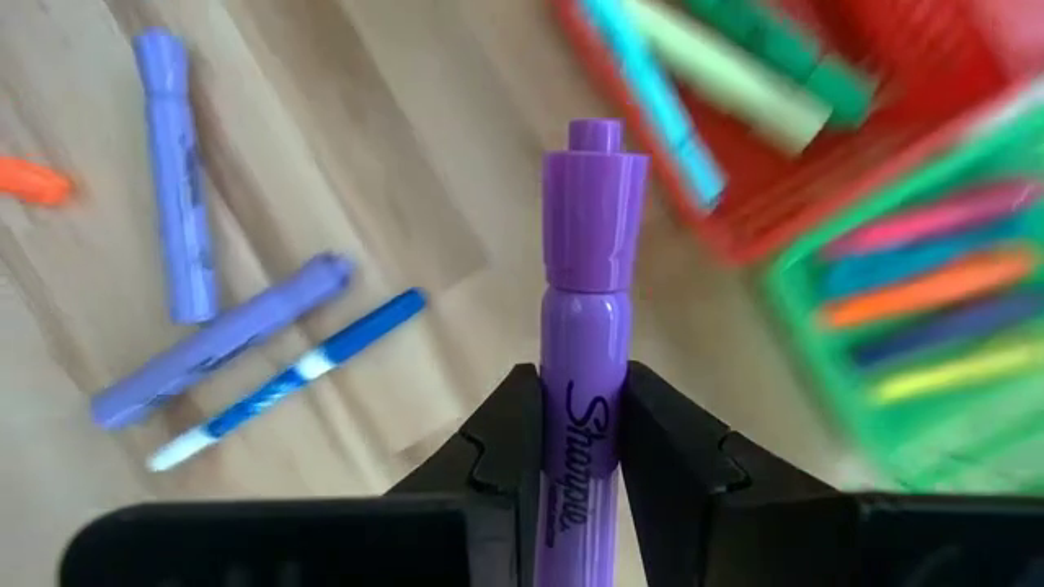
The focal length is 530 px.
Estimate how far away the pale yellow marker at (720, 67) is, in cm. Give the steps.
True size ≈ 2.3 cm
Edges: (702, 95), (734, 46)
Size in the image = √((734 − 702)² + (95 − 46)²) = 59 px
Distance = focal length × true size ÷ size in the image = 530 × 2.3 ÷ 59 = 20.7 cm
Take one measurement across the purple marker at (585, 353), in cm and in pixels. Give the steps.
True size ≈ 1.5 cm
Edges: (542, 350), (627, 357)
Size in the image = √((627 − 542)² + (357 − 350)²) = 85 px
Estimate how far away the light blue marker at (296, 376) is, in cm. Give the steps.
True size ≈ 14.3 cm
Edges: (151, 471), (422, 294)
Size in the image = √((422 − 151)² + (471 − 294)²) = 324 px
Distance = focal length × true size ÷ size in the image = 530 × 14.3 ÷ 324 = 23.4 cm
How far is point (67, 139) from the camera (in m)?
0.228
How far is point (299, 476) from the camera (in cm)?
22.9
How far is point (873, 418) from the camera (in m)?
0.216
